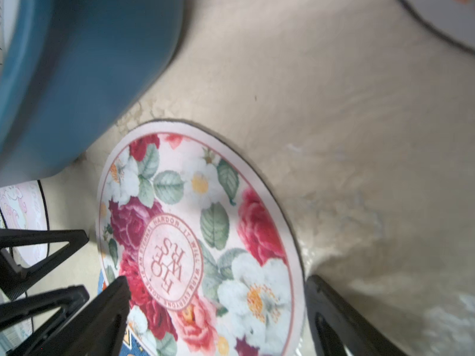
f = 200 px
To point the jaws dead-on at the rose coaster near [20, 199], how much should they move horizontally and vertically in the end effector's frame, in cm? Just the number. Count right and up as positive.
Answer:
(-29.5, -7.2)
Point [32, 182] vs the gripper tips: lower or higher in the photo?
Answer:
higher
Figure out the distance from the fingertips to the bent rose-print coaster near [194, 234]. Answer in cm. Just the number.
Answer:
4.2
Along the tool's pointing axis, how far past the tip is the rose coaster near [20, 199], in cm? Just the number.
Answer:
18.6
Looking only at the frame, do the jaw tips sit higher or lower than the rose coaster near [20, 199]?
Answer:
lower
